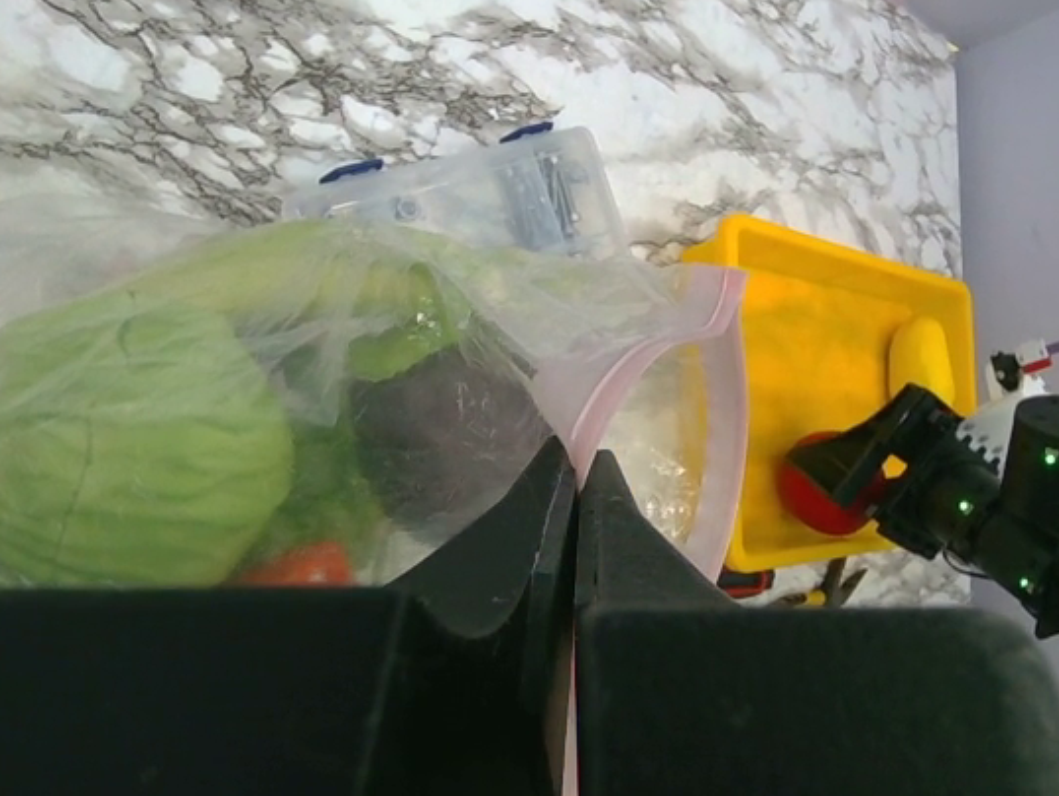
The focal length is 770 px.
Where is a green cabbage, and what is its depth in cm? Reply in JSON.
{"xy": [134, 444], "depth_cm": 21.1}
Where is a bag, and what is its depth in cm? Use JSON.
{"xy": [286, 400], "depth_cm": 22.7}
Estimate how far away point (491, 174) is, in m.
0.470
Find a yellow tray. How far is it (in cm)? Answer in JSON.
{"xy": [825, 302], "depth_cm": 70.6}
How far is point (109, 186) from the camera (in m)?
0.347
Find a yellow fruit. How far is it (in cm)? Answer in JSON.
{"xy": [916, 349], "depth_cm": 73.8}
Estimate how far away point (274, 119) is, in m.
0.398
